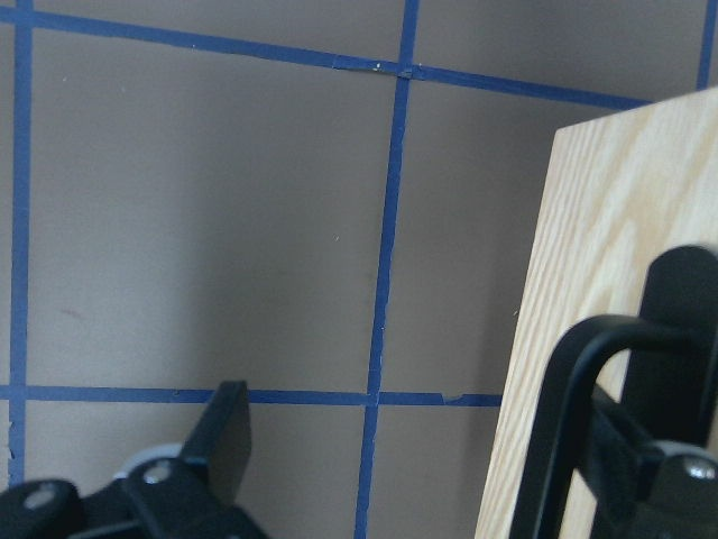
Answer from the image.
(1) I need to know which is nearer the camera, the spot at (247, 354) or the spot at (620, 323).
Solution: The spot at (620, 323)
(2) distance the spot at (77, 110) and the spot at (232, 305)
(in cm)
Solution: 15.9 centimeters
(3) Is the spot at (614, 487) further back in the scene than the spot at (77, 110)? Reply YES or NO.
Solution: NO
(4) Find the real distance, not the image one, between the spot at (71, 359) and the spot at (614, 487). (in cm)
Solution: 34.6 centimeters
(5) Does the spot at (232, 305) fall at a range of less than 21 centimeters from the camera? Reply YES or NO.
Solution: NO
